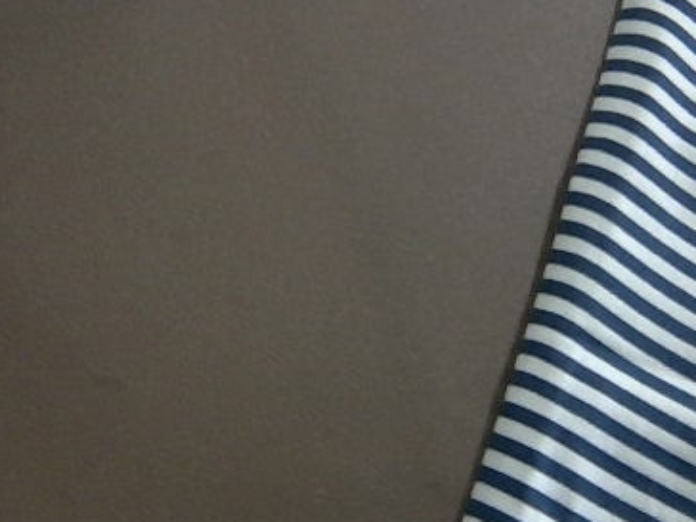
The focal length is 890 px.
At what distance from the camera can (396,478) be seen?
0.166 metres

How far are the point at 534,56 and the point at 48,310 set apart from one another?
0.109m

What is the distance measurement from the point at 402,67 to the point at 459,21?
0.017 meters

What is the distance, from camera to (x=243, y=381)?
165 millimetres

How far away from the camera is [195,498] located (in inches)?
6.33

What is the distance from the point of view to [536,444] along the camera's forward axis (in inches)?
6.61

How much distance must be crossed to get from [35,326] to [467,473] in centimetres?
8.4

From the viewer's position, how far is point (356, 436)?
0.167 m

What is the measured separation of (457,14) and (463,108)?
0.068 feet

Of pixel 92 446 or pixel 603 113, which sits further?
pixel 603 113

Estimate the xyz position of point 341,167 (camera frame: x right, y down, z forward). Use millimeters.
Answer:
(-1, -19, 175)

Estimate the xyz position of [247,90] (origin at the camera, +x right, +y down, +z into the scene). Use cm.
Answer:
(-2.0, -3.4, 17.5)

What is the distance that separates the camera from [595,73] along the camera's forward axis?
0.187 meters

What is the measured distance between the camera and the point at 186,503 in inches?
6.32

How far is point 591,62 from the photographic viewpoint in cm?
18.7

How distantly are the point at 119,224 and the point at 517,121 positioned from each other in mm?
82

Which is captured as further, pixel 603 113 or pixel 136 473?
pixel 603 113

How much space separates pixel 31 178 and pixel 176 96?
0.031 meters

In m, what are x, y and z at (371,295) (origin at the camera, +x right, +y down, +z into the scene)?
(0.005, 0.007, 0.171)

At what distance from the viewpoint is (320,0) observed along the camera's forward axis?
0.590 ft
